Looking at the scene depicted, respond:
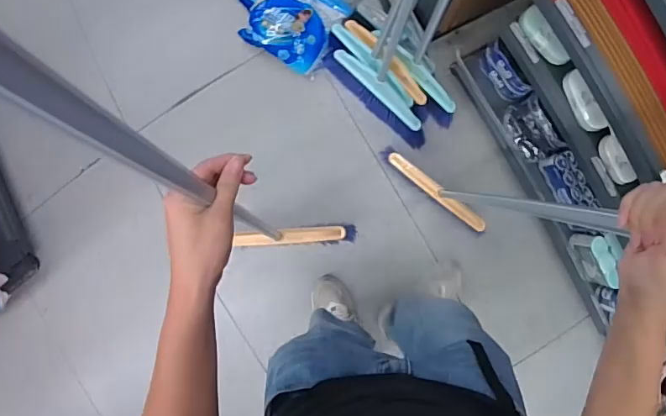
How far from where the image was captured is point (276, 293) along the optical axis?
58.21 inches

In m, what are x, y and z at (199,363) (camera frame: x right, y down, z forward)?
(-0.123, 0.138, 0.440)

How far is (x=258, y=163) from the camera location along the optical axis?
1528 millimetres

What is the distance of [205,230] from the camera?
443 mm

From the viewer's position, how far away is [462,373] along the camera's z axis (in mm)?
634

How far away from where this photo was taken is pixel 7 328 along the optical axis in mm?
1515

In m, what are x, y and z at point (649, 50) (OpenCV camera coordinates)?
(0.483, -0.253, 0.661)

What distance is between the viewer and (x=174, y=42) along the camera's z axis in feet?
5.044

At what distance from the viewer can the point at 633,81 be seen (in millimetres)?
748

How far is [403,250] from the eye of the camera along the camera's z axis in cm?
146.8

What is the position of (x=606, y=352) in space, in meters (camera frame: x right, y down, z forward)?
(0.216, 0.114, 0.357)

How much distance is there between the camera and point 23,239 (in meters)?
1.459
